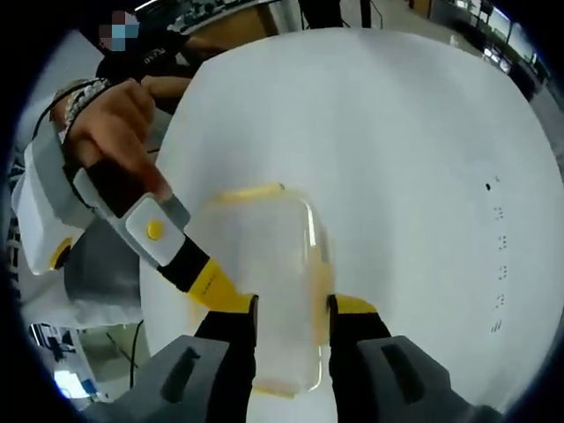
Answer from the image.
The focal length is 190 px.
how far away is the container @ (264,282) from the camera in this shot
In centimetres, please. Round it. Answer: Looks like 20 centimetres.
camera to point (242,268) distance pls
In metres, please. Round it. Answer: It's 0.21 metres away.
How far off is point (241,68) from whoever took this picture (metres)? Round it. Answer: Around 0.33 metres.
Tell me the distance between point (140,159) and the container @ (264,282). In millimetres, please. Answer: roughly 177 millimetres
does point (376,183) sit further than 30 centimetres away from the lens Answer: no
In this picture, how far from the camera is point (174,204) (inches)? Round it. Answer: It's about 3 inches away.
